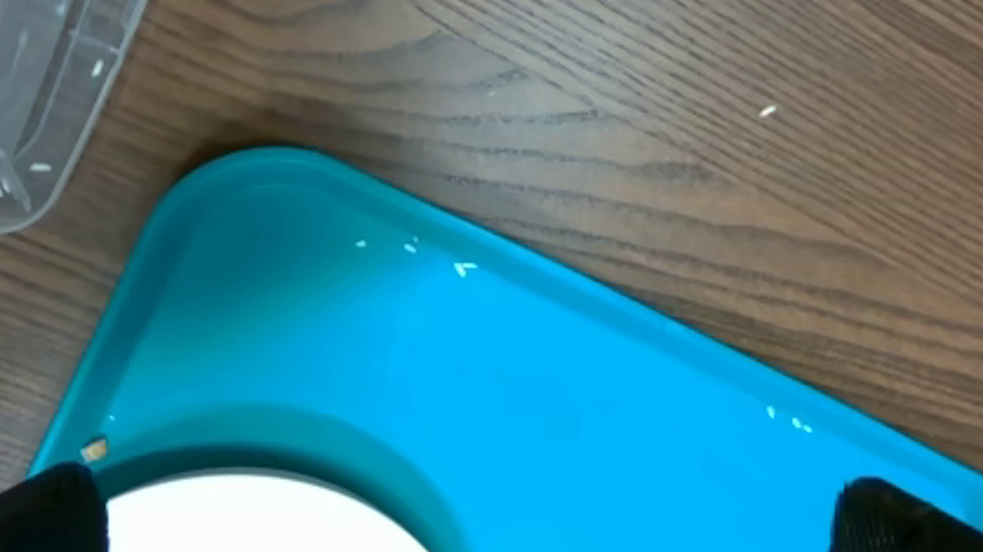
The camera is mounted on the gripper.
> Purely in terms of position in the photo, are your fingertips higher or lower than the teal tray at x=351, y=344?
The fingertips are lower in the photo.
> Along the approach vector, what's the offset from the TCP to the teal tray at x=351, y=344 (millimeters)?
Looking down the gripper's axis, the fingertips are behind the teal tray at x=351, y=344 by 170 mm.
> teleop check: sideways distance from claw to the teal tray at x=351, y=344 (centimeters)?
The lateral move that lines the hand up with the teal tray at x=351, y=344 is 4.5 cm left.
